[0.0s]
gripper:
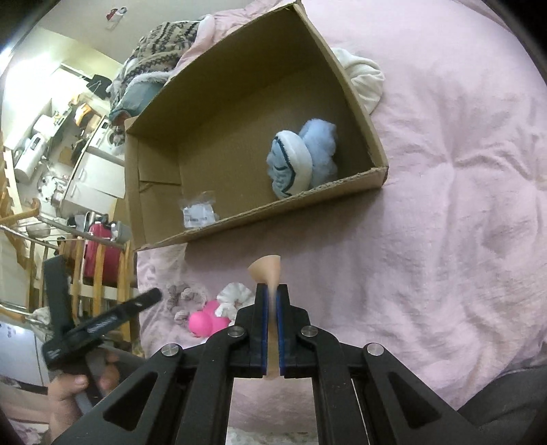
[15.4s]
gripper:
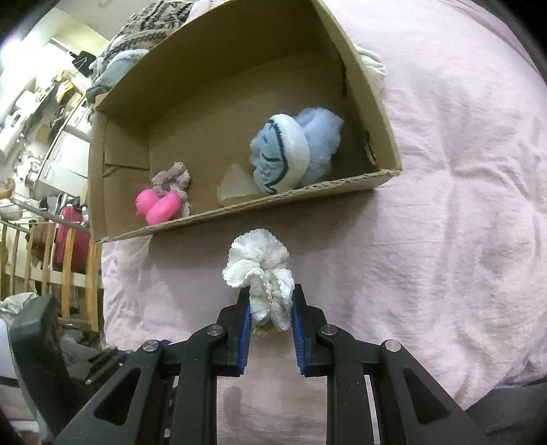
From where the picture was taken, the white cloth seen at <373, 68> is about 149 millimetres away.
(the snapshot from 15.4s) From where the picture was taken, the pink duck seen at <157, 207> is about 194 millimetres away.
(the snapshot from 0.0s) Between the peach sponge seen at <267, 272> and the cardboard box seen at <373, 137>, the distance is 100 millimetres.
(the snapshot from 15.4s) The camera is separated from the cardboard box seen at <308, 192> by 95 millimetres.
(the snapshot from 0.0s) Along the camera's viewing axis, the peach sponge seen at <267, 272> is 120 millimetres out.
